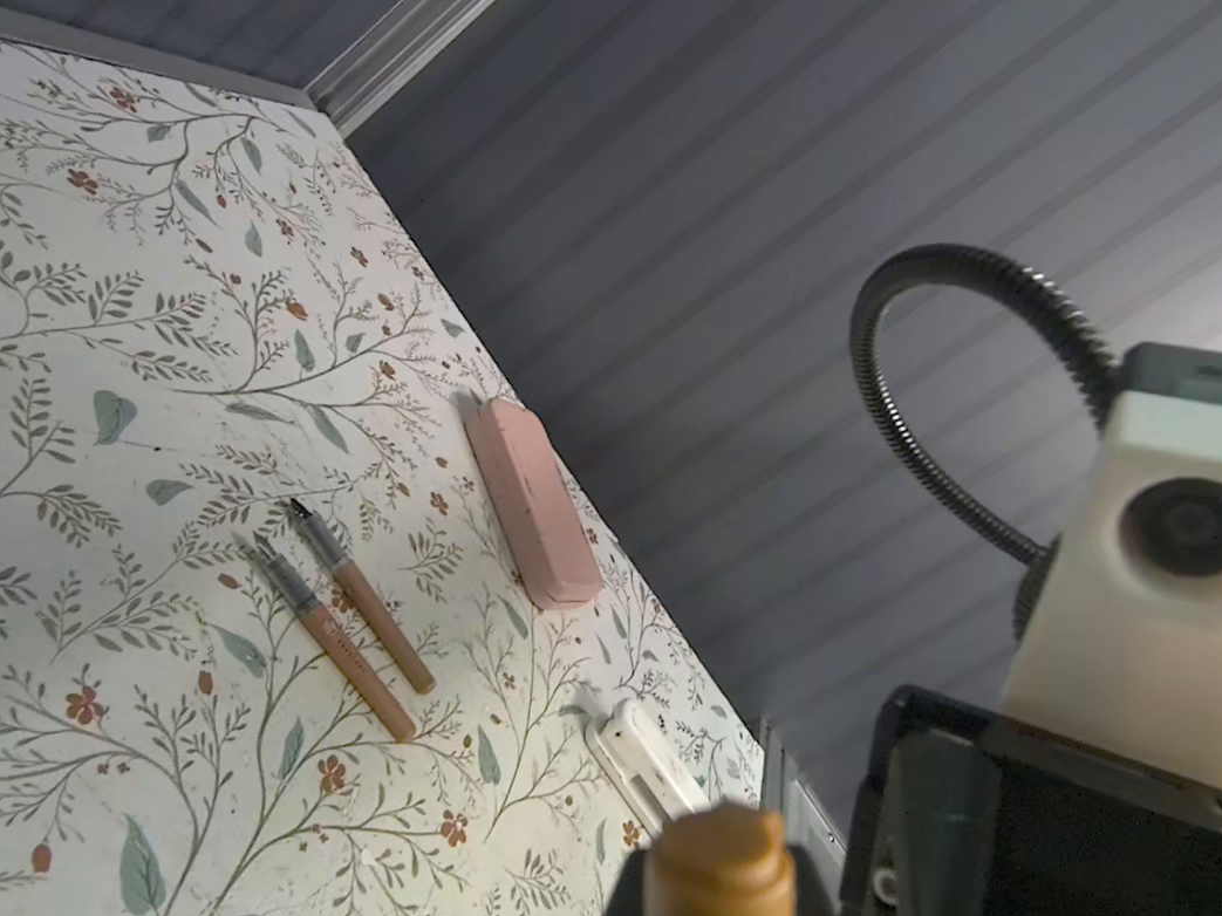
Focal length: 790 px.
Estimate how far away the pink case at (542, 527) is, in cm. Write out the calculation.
Physical span: about 16.5 cm
Opposite edges: (493, 401), (573, 607)
Span in pixels = sqrt((573 - 493)^2 + (607 - 401)^2) = 221 px
Depth = focal length * physical span / span in pixels = 790 * 16.5 / 221 = 59.0 cm
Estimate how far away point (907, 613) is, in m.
0.805
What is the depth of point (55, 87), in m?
0.431
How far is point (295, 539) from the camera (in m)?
0.413
